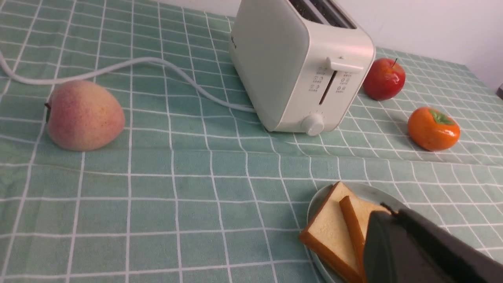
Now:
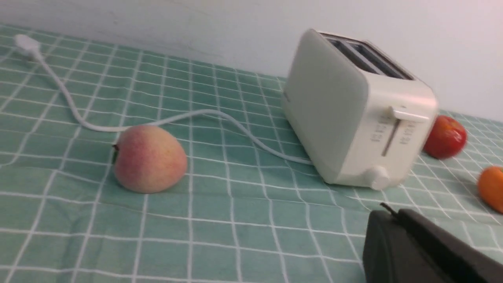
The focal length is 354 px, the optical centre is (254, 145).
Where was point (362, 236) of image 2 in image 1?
[296, 178]
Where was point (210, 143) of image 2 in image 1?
[151, 93]
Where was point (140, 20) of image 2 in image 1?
out of view
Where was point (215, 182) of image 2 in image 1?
[156, 136]
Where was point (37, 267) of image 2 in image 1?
out of view
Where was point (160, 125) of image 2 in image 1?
[98, 76]
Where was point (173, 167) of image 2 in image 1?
[108, 126]
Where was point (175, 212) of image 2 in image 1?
[114, 168]
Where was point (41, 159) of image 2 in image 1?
out of view
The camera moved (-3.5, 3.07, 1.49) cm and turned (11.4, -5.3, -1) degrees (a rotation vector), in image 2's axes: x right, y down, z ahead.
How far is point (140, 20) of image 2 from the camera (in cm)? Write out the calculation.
Match in image 1: out of view, so can't triangulate
Depth by eye ~ 72.7 cm
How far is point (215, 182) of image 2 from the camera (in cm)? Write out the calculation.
Match in image 1: (156, 136)
Lens distortion: small
With the camera's turn undone = (156, 136) rotated by (-11.4, 5.3, 1) degrees = (189, 205)
Parallax in x = 189 - 215 = -26 px
Pixels from centre = 189 - 254 = -65 px
Depth = (focal length * move right - pixels from centre * move ahead) / parallax = (354 * (-3.5) - (-65) * 1.49) / (-26) = (-1239 - (-96.85)) / (-26) = -1142.15 / (-26) = 43.9 cm
